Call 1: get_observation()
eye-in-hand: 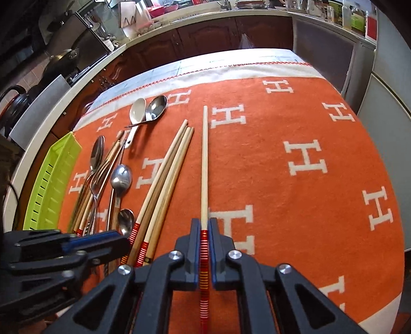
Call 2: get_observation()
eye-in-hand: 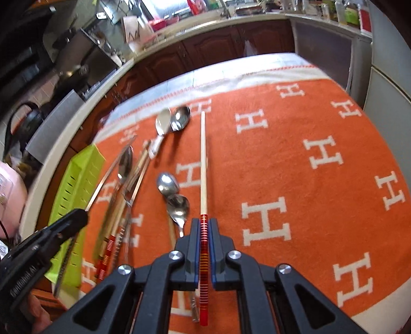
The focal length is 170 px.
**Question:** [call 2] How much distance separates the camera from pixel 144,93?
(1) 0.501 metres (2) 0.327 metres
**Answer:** 1

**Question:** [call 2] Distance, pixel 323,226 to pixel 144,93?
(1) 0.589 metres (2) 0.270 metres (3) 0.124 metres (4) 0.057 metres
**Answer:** 1

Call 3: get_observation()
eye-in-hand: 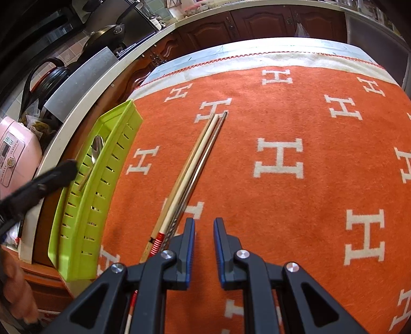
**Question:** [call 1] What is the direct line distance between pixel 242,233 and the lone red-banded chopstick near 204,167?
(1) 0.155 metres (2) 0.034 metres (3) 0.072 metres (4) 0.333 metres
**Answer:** 3

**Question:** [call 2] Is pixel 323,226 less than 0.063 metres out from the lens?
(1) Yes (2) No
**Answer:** 2

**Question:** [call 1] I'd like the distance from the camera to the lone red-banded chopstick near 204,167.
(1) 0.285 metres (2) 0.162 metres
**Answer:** 2

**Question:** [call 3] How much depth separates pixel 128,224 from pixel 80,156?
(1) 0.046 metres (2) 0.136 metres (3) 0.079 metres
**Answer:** 3

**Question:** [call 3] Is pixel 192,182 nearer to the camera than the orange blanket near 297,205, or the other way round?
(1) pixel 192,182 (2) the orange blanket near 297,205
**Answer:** 2

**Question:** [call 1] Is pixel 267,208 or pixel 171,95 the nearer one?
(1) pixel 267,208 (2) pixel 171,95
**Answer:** 1

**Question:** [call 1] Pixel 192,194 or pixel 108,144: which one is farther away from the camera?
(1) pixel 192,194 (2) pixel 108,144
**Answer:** 2

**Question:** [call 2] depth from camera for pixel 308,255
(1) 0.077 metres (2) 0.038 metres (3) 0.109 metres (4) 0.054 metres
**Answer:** 3

